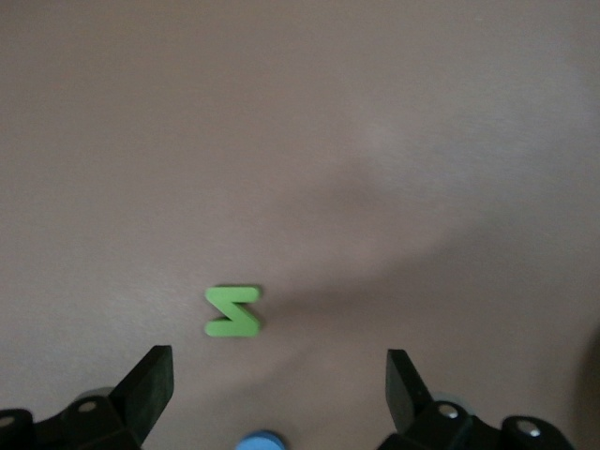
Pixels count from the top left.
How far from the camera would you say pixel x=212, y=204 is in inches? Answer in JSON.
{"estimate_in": 9}
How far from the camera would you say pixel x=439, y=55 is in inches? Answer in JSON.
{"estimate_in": 10}
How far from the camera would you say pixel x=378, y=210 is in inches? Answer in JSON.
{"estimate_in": 9}
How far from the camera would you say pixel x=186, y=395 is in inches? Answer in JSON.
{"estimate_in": 9}
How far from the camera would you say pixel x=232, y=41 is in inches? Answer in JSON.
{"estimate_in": 10}
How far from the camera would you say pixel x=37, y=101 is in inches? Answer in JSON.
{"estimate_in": 9}
